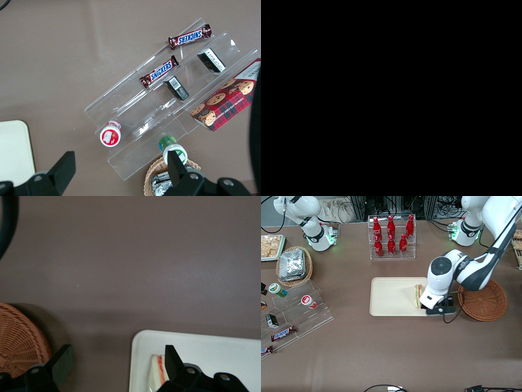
The range from the camera to the basket near 20,339 is 14 inches.
The range from the camera to the sandwich near 157,376 is 13 inches.
The range from the camera to point 60,358 is 5 inches.
The range from the camera to the tray near 212,351 is 13 inches.
The range from the camera to point 46,273 is 15 inches.
The range from the camera to point 244,310 is 13 inches.
The straight-line distance between point 69,340 and the sandwich near 157,376 is 8 inches.
